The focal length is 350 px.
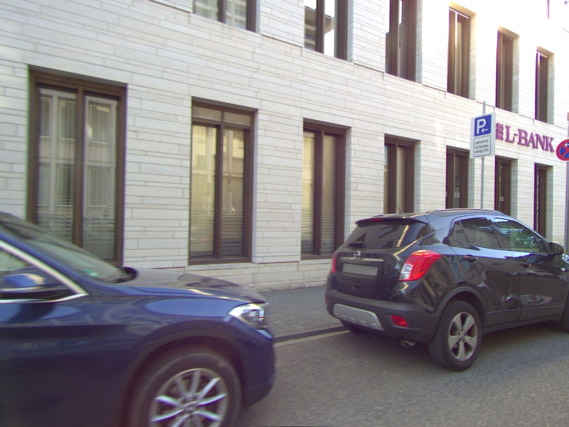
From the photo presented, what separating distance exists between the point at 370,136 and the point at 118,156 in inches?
221

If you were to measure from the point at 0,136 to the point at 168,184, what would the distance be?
2371 mm

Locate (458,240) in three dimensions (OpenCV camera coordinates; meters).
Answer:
(1.93, 0.28, 3.79)

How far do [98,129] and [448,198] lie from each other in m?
9.30

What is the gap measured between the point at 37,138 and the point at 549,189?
1565 centimetres

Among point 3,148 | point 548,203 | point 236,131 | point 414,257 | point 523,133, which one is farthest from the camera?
point 548,203

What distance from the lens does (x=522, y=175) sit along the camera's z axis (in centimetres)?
1191

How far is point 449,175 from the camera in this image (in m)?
10.5

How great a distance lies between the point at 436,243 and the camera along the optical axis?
366 centimetres

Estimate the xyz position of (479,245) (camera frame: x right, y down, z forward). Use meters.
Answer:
(2.27, 0.35, 3.97)

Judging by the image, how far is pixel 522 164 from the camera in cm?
1187

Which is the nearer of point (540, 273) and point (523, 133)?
point (540, 273)

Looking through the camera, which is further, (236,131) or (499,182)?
(499,182)

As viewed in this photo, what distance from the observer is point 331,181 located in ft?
28.4

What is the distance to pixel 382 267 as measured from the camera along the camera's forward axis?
12.6 ft

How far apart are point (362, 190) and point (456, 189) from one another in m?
4.30

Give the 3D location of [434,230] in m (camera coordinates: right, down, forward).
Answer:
(1.67, 0.18, 3.84)

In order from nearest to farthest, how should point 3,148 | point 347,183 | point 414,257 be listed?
point 414,257 < point 3,148 < point 347,183

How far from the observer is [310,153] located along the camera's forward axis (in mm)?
8283

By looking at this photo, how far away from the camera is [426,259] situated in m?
3.52

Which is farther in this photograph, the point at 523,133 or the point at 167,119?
the point at 523,133

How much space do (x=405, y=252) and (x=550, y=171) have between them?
12977 mm

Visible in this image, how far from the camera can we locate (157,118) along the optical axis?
6219 mm
